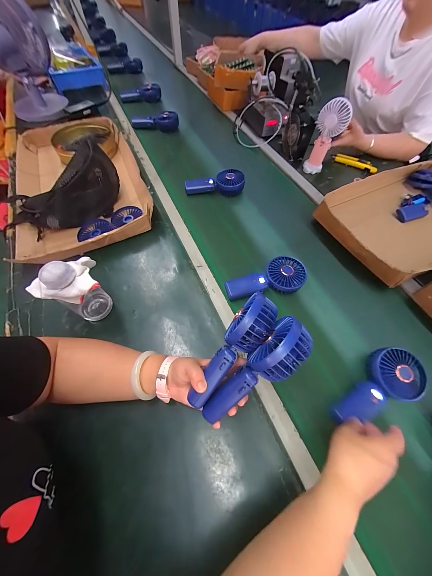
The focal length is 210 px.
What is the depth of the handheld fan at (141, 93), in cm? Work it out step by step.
Edges: (120, 93), (161, 93)
Physical size: about 18.5 cm
Size in the image = 161 - 120 = 41 px
Distance = focal length * physical size / size in the image = 210 * 18.5 / 41 = 94.8 cm
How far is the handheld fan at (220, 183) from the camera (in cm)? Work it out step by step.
Edges: (184, 182), (245, 182)
Physical size: about 19.1 cm
Size in the image = 245 - 184 = 61 px
Distance = focal length * physical size / size in the image = 210 * 19.1 / 61 = 65.8 cm
